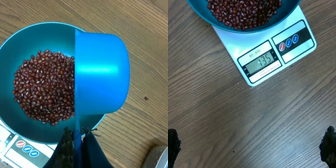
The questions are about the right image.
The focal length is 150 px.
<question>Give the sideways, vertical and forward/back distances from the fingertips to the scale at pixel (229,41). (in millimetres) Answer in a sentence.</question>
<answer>That's 42 mm to the left, 21 mm up and 206 mm forward.</answer>
